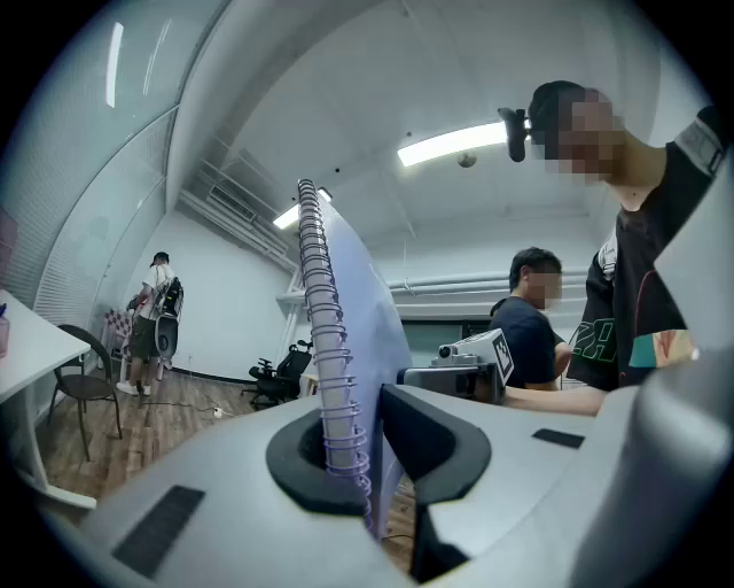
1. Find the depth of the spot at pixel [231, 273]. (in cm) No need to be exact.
284cm, roughly.
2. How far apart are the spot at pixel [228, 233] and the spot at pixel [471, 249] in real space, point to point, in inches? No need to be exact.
approx 170in
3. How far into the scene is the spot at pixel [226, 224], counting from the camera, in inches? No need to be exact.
96in, roughly.
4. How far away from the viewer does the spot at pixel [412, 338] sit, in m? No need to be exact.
Somewhere near 2.51m.
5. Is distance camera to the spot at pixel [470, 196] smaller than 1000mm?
no
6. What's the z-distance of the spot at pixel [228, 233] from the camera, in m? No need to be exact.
The spot at pixel [228, 233] sits about 2.78m away.
